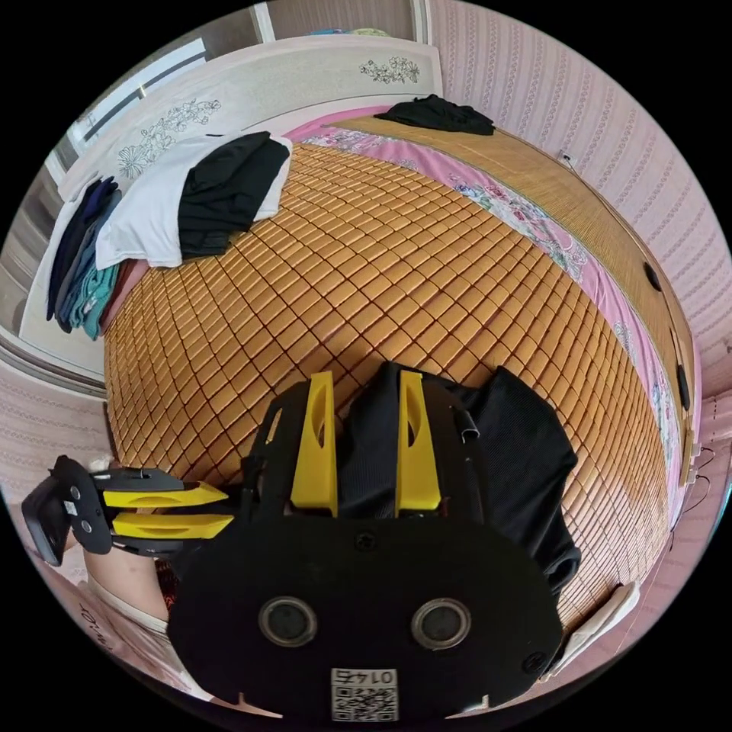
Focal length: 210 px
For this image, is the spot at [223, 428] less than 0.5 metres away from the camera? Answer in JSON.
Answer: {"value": true}
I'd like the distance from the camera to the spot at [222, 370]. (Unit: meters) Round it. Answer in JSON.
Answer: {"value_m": 0.23}
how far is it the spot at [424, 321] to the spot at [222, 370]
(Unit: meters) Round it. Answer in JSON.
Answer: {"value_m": 0.25}
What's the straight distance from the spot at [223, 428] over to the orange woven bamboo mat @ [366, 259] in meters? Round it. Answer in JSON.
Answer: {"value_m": 0.27}
